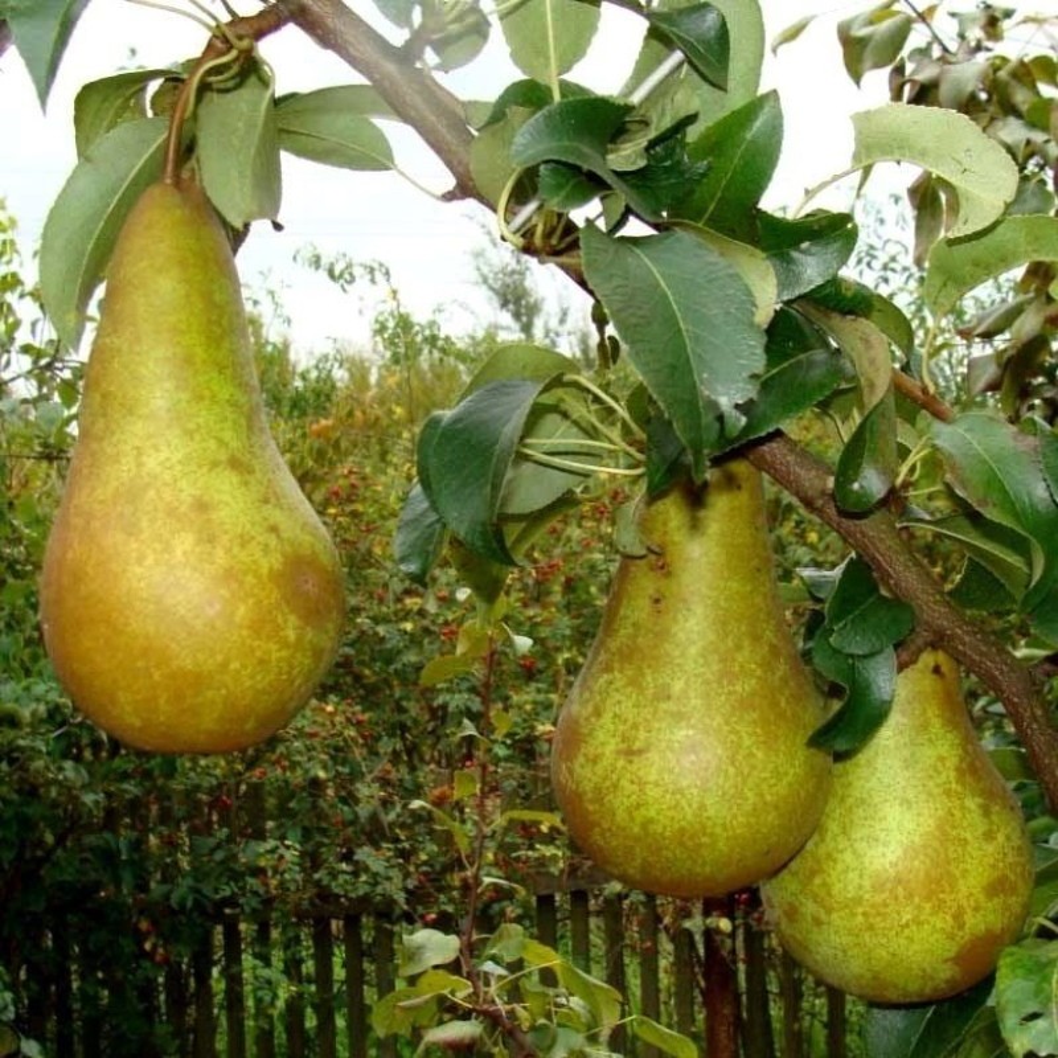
Farther one, the pear leaf near x=681, y=329 or the leaf stem near x=578, y=464?
the leaf stem
So which is further, the surface at x=734, y=311 or the surface at x=143, y=442?
the surface at x=143, y=442
What is the depth value of the ripe pear near x=184, y=511?
592 millimeters
How far is the pear leaf near x=681, y=329 located from the leaf stem near x=578, y=464?
133 millimeters
